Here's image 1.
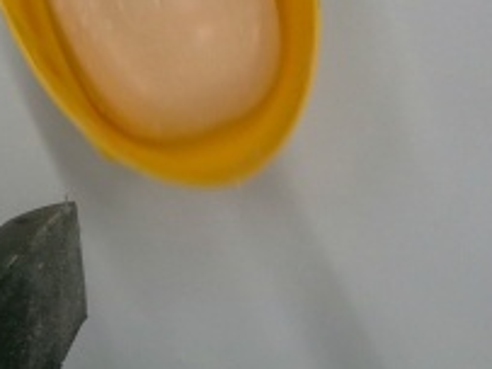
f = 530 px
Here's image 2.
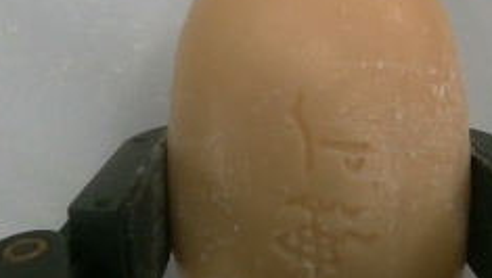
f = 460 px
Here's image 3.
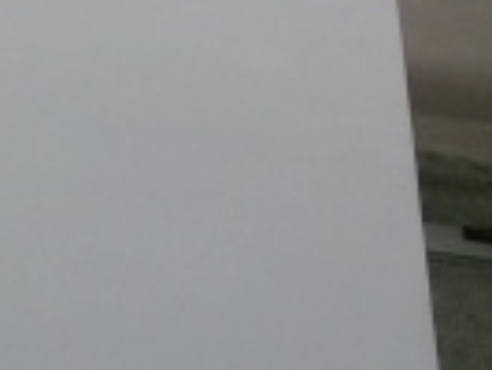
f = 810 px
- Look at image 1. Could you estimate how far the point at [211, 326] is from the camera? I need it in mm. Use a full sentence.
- Looking through the camera, the point at [211, 326] is about 163 millimeters away.
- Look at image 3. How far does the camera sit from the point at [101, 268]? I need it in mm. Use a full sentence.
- Measured from the camera, the point at [101, 268] is 198 millimeters away.
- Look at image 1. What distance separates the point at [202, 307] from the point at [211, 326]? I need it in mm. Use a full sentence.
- The real-world distance between the point at [202, 307] and the point at [211, 326] is approximately 7 millimeters.
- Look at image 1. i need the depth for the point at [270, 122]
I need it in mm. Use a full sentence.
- The range from the camera to the point at [270, 122] is 136 millimeters.
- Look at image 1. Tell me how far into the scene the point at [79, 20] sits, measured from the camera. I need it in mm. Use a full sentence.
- The image puts the point at [79, 20] at a depth of 134 millimeters.
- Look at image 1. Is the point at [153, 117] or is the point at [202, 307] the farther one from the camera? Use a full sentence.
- Comparing how far the point at [153, 117] and the point at [202, 307] are from the camera, the farther is the point at [202, 307].
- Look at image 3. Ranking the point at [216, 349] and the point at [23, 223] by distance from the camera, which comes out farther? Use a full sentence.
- As for the point at [216, 349] and the point at [23, 223], the farther away is the point at [23, 223].
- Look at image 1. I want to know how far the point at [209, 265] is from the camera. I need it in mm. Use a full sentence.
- The camera's distance to the point at [209, 265] comes out to 167 millimeters.
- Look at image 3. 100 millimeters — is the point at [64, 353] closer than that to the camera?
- No
